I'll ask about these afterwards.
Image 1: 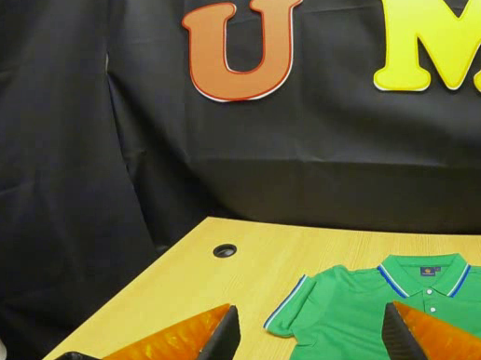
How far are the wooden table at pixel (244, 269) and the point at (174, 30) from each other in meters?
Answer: 0.674 meters.
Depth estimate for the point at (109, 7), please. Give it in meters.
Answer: 0.675 meters.
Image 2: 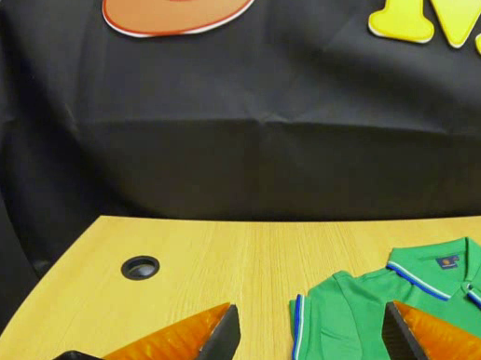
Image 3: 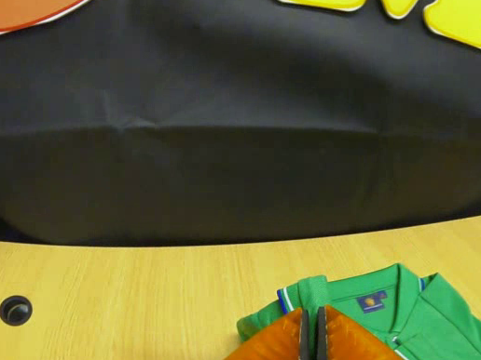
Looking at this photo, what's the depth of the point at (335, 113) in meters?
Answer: 0.320 meters.
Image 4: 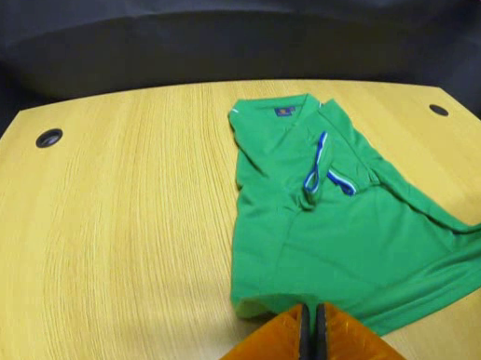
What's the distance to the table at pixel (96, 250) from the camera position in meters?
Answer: 0.301 meters.
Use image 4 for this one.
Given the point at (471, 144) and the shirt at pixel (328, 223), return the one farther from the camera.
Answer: The point at (471, 144).
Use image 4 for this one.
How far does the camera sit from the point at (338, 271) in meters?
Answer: 0.275 meters.
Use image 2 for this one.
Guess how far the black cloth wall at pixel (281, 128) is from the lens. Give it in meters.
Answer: 0.420 meters.
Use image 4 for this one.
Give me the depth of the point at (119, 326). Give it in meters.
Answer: 0.240 meters.
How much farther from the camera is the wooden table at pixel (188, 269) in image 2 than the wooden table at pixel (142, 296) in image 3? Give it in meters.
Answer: 0.058 meters.
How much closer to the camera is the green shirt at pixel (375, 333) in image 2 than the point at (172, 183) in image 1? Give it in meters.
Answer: 0.586 meters.
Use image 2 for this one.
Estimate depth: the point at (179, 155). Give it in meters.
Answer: 0.451 meters.
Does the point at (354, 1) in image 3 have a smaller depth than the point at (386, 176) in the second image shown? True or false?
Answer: True.
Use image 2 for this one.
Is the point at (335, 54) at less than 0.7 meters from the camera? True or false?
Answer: True.
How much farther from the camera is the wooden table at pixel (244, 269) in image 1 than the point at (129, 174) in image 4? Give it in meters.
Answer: 0.152 meters.
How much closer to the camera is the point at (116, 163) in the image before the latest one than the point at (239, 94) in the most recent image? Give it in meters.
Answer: 0.237 meters.
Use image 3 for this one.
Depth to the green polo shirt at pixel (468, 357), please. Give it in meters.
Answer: 0.172 meters.
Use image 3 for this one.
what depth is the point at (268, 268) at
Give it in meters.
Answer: 0.348 meters.
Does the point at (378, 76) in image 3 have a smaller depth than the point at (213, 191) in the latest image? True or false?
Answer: True.
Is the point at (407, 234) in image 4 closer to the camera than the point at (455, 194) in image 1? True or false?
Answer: True.
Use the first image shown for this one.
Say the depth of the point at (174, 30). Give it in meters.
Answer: 0.679 meters.
